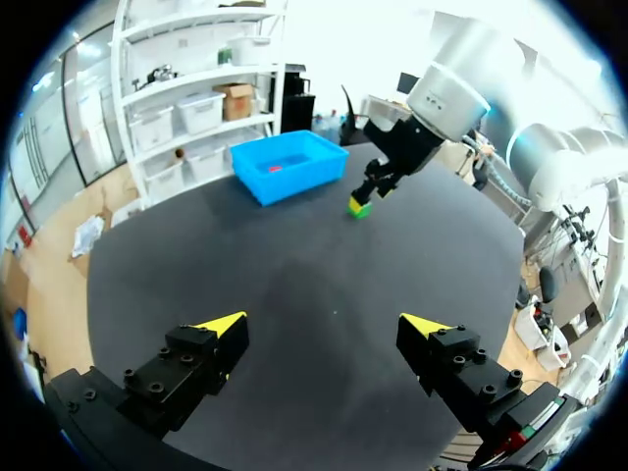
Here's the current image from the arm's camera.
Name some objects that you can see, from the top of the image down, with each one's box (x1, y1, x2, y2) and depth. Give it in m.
black computer monitor: [396, 73, 419, 94]; 2.195 m
brown cardboard box: [214, 83, 254, 121]; 1.044 m
white plastic basket: [177, 91, 226, 134]; 0.933 m
white metal shelf: [129, 114, 275, 164]; 0.972 m
blue plastic bin: [231, 131, 348, 206]; 0.443 m
white plastic basket: [186, 146, 225, 182]; 1.267 m
white plastic basket: [146, 161, 184, 202]; 1.127 m

